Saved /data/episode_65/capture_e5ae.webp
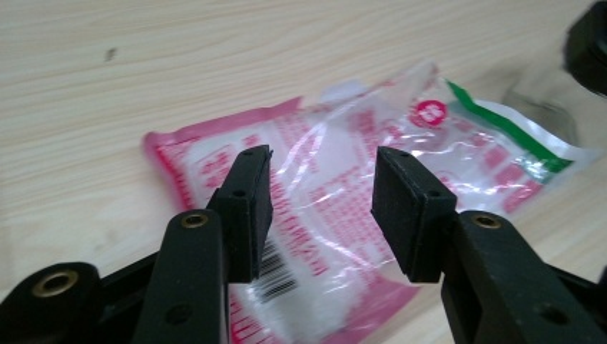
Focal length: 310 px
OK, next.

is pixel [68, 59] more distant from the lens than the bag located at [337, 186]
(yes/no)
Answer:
yes
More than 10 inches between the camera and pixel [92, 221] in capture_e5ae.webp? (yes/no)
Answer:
no
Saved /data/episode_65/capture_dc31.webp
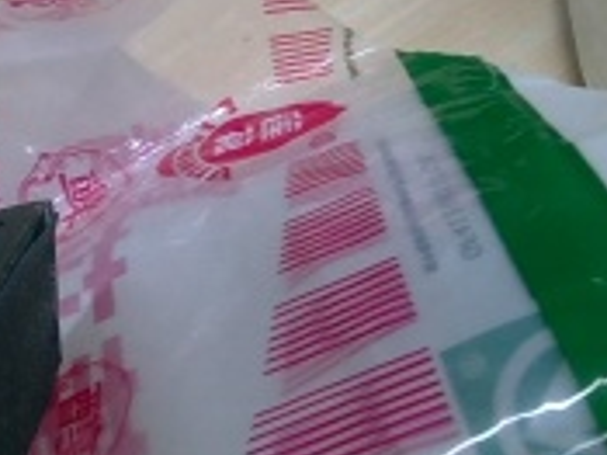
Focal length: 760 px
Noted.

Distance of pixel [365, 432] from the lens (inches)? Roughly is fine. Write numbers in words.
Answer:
three inches
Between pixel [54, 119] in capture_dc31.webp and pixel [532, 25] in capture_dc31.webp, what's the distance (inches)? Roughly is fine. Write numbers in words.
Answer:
five inches
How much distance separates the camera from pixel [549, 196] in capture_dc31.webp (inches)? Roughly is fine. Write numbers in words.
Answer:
three inches
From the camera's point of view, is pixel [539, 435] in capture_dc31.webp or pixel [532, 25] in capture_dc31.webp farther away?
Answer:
pixel [532, 25] in capture_dc31.webp
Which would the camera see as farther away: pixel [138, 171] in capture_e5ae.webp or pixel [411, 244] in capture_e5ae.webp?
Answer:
pixel [138, 171] in capture_e5ae.webp
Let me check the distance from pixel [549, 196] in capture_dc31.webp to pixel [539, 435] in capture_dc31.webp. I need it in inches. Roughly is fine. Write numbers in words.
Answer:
one inch
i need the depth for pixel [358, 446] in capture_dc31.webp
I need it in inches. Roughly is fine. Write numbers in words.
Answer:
three inches
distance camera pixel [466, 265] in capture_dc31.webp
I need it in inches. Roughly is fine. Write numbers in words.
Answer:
three inches
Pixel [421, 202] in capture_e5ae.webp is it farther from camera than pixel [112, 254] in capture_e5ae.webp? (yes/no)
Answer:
no
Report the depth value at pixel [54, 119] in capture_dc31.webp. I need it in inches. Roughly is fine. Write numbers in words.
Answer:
six inches
